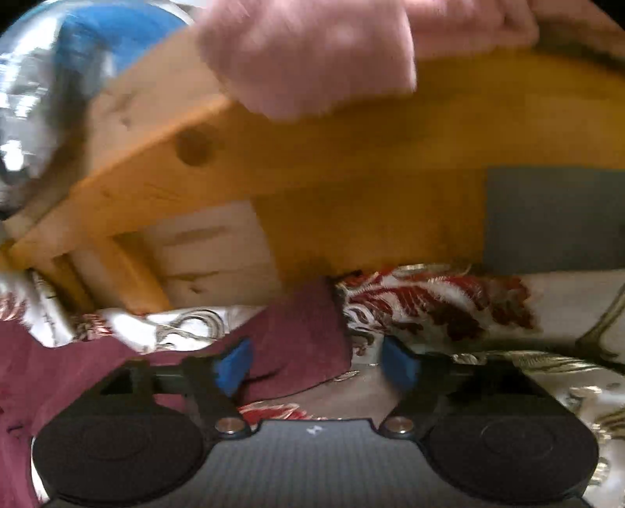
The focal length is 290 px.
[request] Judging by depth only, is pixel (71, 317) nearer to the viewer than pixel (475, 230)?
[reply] nope
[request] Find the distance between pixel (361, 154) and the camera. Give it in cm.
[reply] 11.8 centimetres from the camera.
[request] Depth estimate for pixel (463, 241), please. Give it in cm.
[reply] Maybe 13.1 centimetres.
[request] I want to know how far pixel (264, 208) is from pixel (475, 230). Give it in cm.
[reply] That's roughly 11.4 centimetres.
